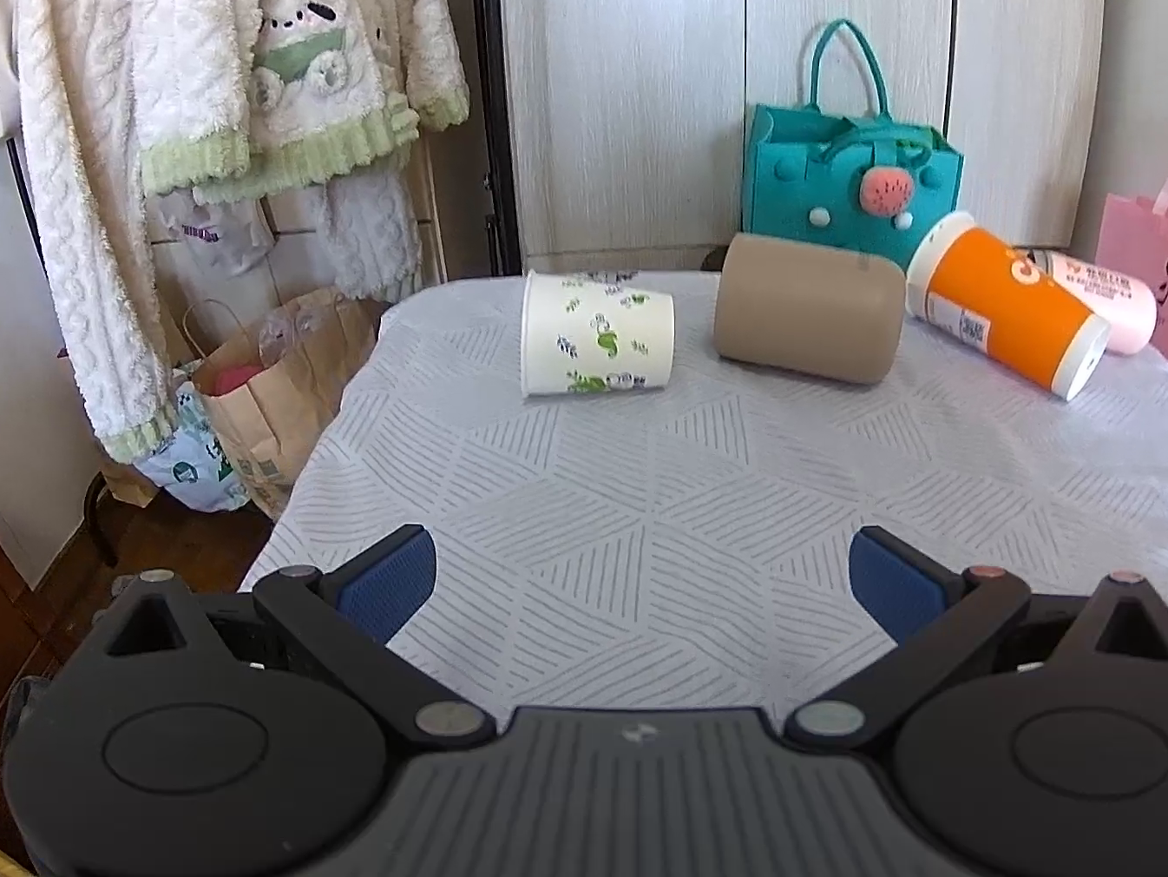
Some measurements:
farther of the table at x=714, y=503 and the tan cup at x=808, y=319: The tan cup.
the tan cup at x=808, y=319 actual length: 10.6 cm.
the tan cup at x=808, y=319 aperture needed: 7.4 cm.
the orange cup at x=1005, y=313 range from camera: 36.8 cm.
